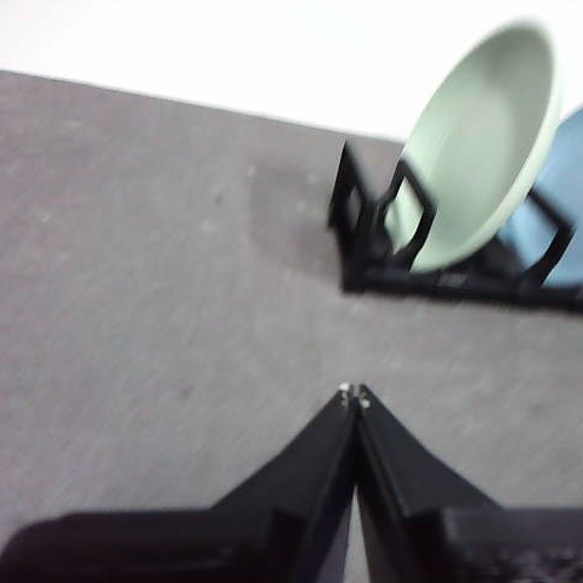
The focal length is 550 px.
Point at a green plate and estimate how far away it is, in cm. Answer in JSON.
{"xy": [479, 145], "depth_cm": 45.3}
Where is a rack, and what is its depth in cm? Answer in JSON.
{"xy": [492, 276], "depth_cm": 46.9}
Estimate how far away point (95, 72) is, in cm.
68.7
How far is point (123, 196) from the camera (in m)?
0.473
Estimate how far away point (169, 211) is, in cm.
46.8
